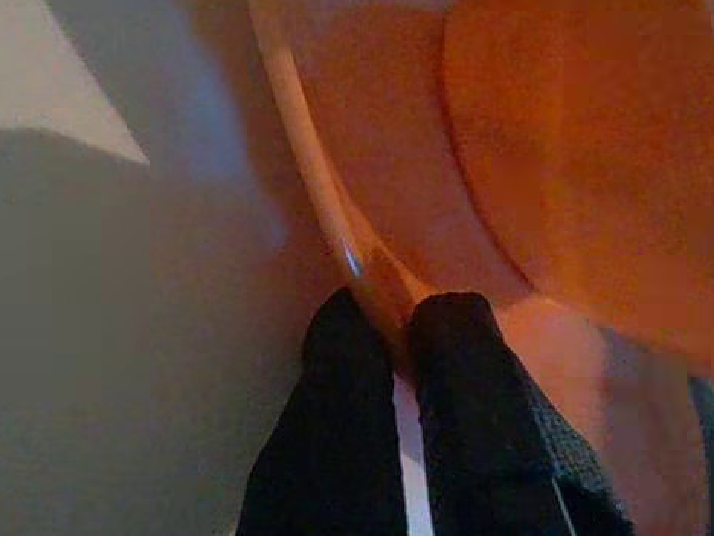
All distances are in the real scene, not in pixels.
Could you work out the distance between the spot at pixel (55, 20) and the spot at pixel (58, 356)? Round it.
5 cm
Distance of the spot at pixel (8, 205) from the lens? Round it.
7 cm
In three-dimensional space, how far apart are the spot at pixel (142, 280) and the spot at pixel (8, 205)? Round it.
2 cm
